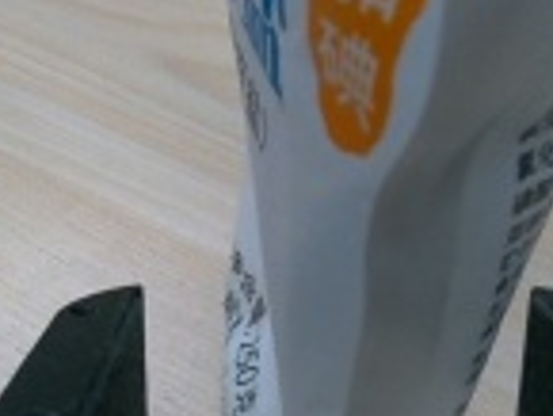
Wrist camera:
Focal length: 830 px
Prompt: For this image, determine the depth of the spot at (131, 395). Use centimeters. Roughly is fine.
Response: 9

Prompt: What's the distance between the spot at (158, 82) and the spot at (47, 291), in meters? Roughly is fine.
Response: 0.08

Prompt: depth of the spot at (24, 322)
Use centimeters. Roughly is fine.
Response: 17

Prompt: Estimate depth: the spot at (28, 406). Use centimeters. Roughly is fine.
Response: 7

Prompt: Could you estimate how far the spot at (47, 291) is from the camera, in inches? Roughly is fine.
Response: 7

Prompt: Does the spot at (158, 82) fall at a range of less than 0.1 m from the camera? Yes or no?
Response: no

